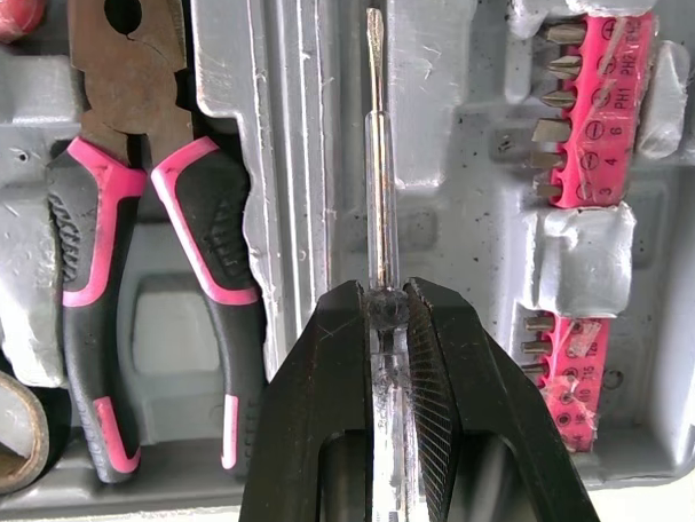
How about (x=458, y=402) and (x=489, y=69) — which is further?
(x=489, y=69)

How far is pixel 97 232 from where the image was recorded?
0.366ft

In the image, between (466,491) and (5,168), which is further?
(5,168)

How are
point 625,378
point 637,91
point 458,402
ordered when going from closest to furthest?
point 458,402 < point 637,91 < point 625,378

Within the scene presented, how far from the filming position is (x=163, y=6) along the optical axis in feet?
0.33

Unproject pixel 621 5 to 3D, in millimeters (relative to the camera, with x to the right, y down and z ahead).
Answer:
(65, -61, 105)

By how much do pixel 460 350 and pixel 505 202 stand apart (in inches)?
2.78

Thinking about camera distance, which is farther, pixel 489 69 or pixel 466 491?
pixel 489 69

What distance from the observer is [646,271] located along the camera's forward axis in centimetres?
13.8

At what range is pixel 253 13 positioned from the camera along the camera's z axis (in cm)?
10.1

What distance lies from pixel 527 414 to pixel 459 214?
7.5 centimetres

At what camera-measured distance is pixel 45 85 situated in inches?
4.19

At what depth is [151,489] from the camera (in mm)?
133

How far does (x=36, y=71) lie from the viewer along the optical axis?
0.11 m

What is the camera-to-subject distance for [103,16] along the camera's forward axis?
0.329 ft

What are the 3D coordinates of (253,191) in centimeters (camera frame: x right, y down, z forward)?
(-2.4, -1.8, 11.3)

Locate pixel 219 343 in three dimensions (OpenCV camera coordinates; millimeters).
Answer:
(-35, 23, 124)

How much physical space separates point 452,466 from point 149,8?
11.2 cm

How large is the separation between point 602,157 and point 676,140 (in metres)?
0.02

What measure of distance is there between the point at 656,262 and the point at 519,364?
53mm

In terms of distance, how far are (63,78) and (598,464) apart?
0.19 metres

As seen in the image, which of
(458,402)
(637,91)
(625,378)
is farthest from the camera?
(625,378)

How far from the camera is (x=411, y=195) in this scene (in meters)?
0.12
